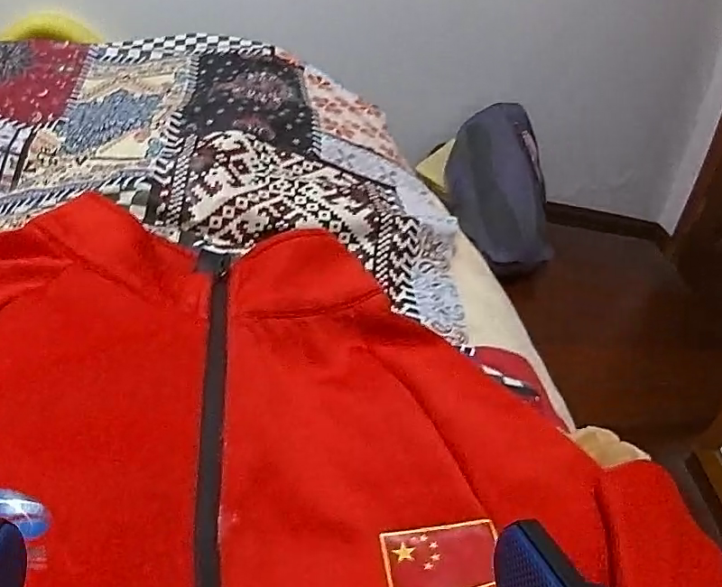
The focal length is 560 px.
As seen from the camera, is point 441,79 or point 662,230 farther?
point 662,230

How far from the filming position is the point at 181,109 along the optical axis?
1.623 feet

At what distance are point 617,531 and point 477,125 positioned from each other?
129.8 cm

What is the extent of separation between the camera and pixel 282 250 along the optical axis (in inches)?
12.86

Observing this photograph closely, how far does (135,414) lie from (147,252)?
11.5 centimetres

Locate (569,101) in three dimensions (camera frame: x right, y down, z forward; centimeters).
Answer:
(63.4, -57.8, 151.8)

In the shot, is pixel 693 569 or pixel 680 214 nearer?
pixel 693 569

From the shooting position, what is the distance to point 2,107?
0.49 m

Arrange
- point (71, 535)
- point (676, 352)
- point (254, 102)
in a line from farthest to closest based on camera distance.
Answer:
point (676, 352), point (254, 102), point (71, 535)

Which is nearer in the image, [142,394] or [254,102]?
[142,394]

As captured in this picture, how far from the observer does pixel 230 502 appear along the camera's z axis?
215 mm

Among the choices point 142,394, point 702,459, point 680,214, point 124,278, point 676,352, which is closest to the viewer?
point 142,394

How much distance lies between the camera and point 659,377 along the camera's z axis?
4.056ft

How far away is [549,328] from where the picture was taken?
127.8cm

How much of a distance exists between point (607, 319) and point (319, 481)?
4.357 ft

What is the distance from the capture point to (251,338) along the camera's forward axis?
285 millimetres

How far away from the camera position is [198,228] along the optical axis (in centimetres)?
42.9

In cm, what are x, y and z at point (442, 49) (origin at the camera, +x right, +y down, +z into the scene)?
(23.4, -64.2, 136.1)

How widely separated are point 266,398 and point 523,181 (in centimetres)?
125.2

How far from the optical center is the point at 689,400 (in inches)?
46.97

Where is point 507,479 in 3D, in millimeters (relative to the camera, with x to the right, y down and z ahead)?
(78, 92, 268)

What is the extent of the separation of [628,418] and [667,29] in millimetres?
1189

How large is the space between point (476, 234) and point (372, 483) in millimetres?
1160
